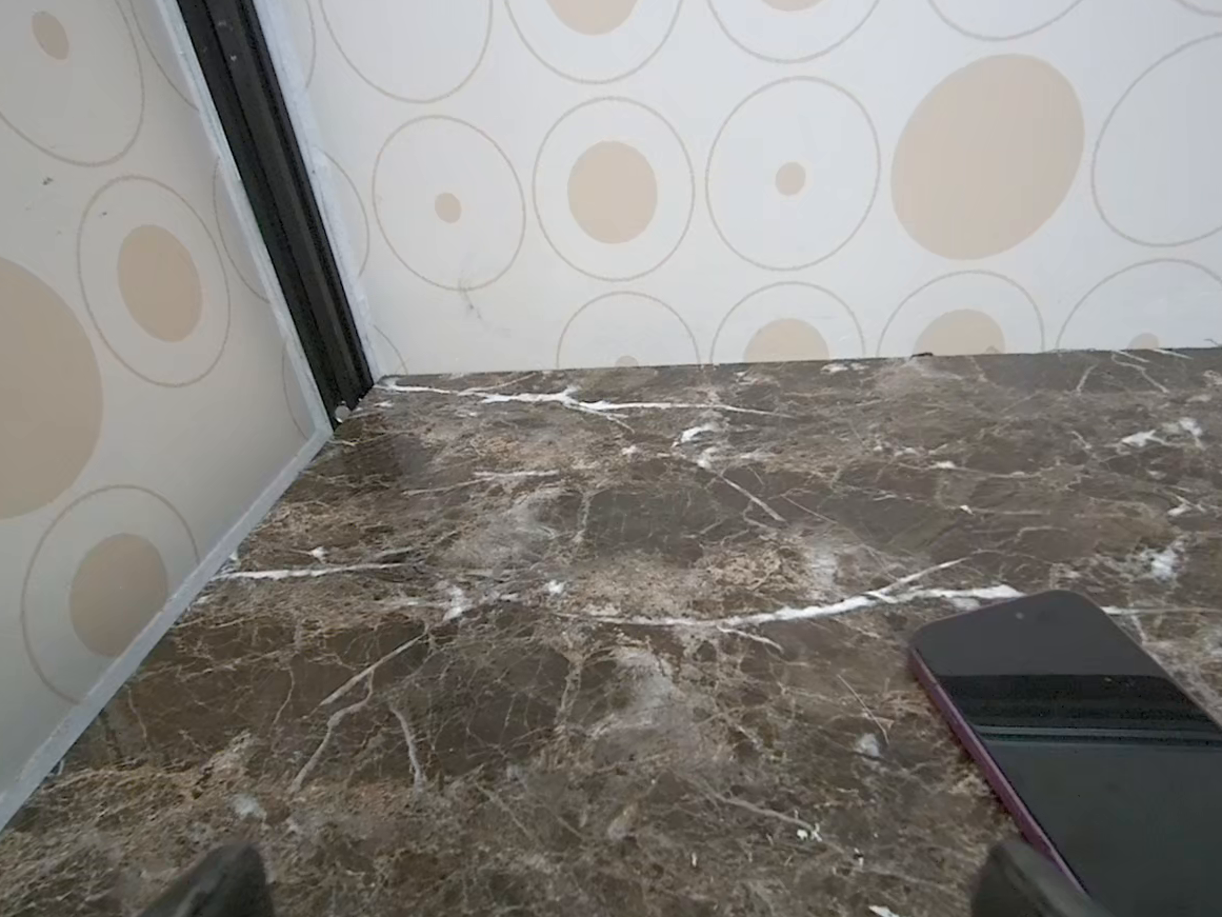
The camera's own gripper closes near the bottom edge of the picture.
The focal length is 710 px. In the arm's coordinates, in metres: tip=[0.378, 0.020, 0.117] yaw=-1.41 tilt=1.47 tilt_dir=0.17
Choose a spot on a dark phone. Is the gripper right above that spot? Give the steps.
Dark phone: at (1129, 789)
Spot straight below the gripper: below the picture
Gap right in the picture ≈ 0.139 m
Gap up in the picture ≈ 0.074 m
Picture right, in the arm's axes = (cos(yaw), sin(yaw)) = (cos(-1.41), sin(-1.41)) = (0.160, -0.987)
Picture up, in the arm's axes = (-sin(yaw), cos(yaw)) = (0.987, 0.160)
Move = gap right · picture right + gap up · picture up = 0.139 · (0.160, -0.987) + 0.074 · (0.987, 0.160) = (0.095, -0.125) m
New position = tip + move = (0.378, 0.020) + (0.095, -0.125) = (0.473, -0.105) m
Length of the move = √(0.095² + (-0.125)²) = 0.157 m
Lined up (within 0.02 m)? 0.157 ≥ 0.02, so no
